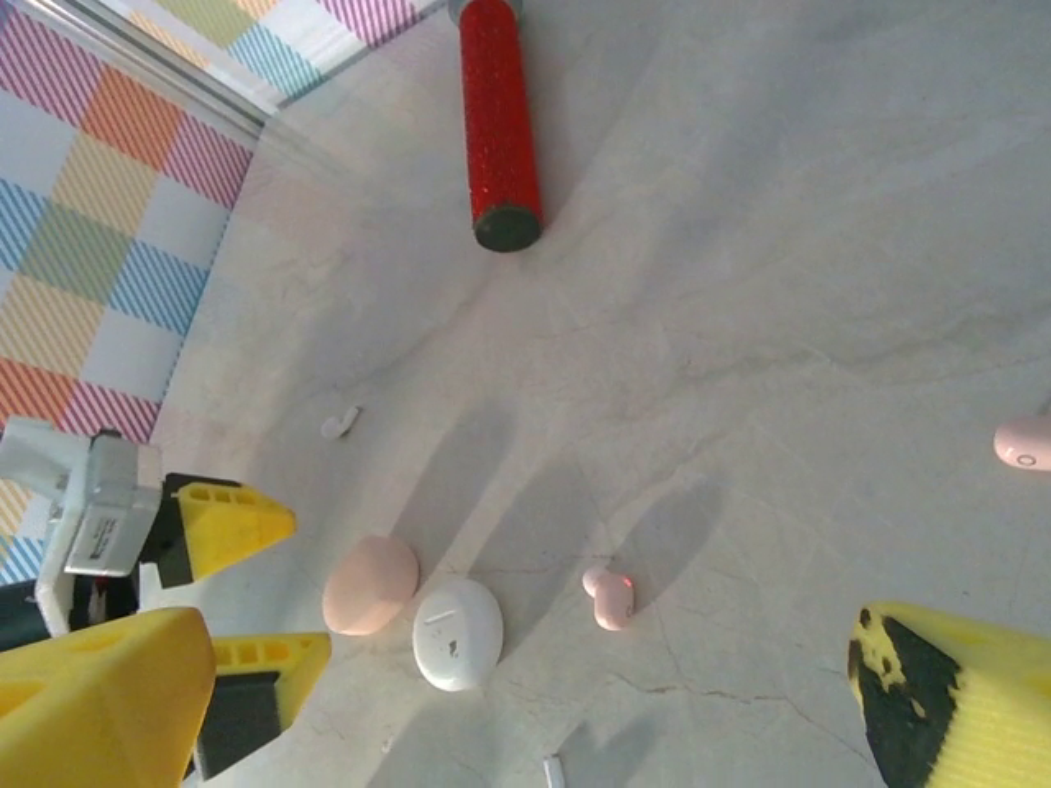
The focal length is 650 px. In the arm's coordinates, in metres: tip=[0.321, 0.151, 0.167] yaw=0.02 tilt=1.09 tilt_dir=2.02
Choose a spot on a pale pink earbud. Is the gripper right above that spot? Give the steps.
Pale pink earbud: at (611, 590)
Going straight down, the gripper lands at: (845, 683)
Offset right in the image ≈ -0.077 m
Offset up in the image ≈ 0.037 m
Image right, in the arm's axes = (cos(yaw), sin(yaw)) = (cos(0.02), sin(0.02)) = (1.000, 0.020)
Image up, in the arm's axes = (-sin(yaw), cos(yaw)) = (-0.020, 1.000)
Move = offset right × image right + offset up × image up = -0.077 × (1.000, 0.020) + 0.037 × (-0.020, 1.000) = (-0.078, 0.035) m
Target = tip + move = (0.321, 0.151) + (-0.078, 0.035) = (0.243, 0.186) m
Distance to move = √((-0.078)² + 0.035²) = 0.085 m
Lined up (within 0.02 m)? 0.085 ≥ 0.02, so no
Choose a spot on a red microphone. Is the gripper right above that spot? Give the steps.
Red microphone: at (501, 160)
Going straight down, the gripper lands at: (845, 683)
Offset right in the image ≈ -0.109 m
Offset up in the image ≈ 0.270 m
Image right, in the arm's axes = (cos(yaw), sin(yaw)) = (cos(0.02), sin(0.02)) = (1.000, 0.020)
Image up, in the arm's axes = (-sin(yaw), cos(yaw)) = (-0.020, 1.000)
Move = offset right × image right + offset up × image up = -0.109 × (1.000, 0.020) + 0.270 × (-0.020, 1.000) = (-0.114, 0.268) m
Target = tip + move = (0.321, 0.151) + (-0.114, 0.268) = (0.207, 0.419) m
Distance to move = √((-0.114)² + 0.268²) = 0.291 m
Lined up (within 0.02 m)? 0.291 ≥ 0.02, so no
